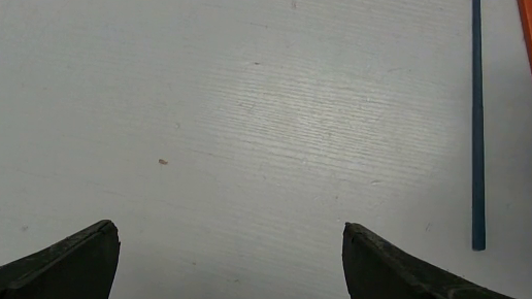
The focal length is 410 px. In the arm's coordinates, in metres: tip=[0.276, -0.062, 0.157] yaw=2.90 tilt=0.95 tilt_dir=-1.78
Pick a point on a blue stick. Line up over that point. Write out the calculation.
Blue stick: pixel (478, 109)
Where the gripper would land: (245, 223)
Error right in the image: about 0.167 m
Error up in the image: about 0.082 m
Image right, in the arm's axes = (cos(yaw), sin(yaw)) = (cos(2.90), sin(2.90)) = (-0.971, 0.239)
Image up, in the arm's axes = (-sin(yaw), cos(yaw)) = (-0.239, -0.971)
Move = error right * image right + error up * image up = 0.167 * (-0.971, 0.239) + 0.082 * (-0.239, -0.971) = (-0.182, -0.040) m
Goal = tip + move = (0.276, -0.062) + (-0.182, -0.040) = (0.094, -0.102) m
Distance to move = sqrt((-0.182)^2 + (-0.040)^2) = 0.186 m
Lined up already (within 0.02 m)? 0.186 >= 0.02, so no
